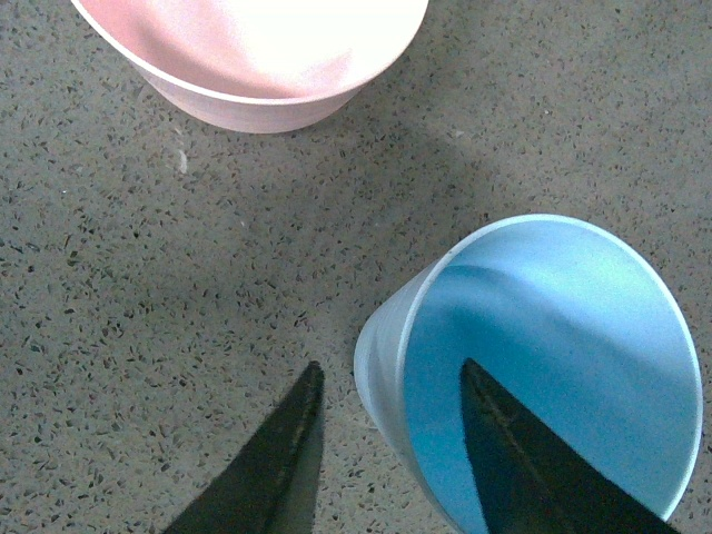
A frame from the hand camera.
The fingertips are 6 centimetres off the work surface.
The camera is 16 centimetres above the work surface.
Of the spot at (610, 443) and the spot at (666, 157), the spot at (610, 443) is higher.
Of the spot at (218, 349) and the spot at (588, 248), the spot at (588, 248) is higher.
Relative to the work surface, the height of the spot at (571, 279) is 6 centimetres.
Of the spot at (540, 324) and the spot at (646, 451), the spot at (540, 324) is lower.
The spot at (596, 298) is 6 centimetres above the work surface.
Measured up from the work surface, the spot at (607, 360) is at 6 centimetres.
